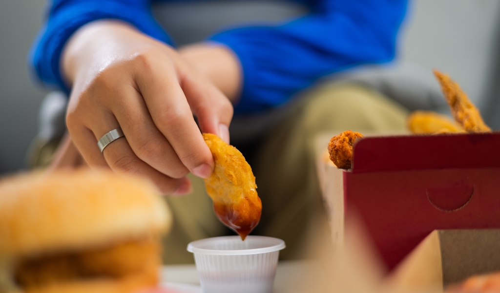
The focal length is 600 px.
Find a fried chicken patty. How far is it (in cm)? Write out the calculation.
Location: (92, 265)
Endpoints: (14, 274), (159, 257)
Size in pixels = sqrt((159 - 14)^2 + (274 - 257)^2) = 146 px
Real size: about 8.5 cm
Distance = focal length * real size / size in pixels = 600 * 8.5 / 146 = 34.9 cm
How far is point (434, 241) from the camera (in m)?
0.464
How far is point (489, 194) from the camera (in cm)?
47.4
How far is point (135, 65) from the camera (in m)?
0.517
